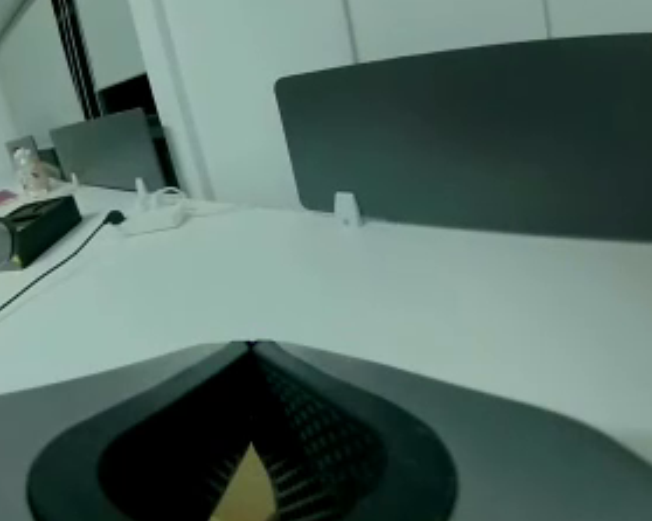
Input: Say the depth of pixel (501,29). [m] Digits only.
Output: 0.421
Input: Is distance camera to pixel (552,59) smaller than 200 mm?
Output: Nope.
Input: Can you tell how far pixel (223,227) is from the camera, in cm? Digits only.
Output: 65.5
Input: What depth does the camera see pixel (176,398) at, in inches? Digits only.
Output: 3.0
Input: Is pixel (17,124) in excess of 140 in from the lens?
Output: Nope.
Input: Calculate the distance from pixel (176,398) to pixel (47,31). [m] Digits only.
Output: 1.949
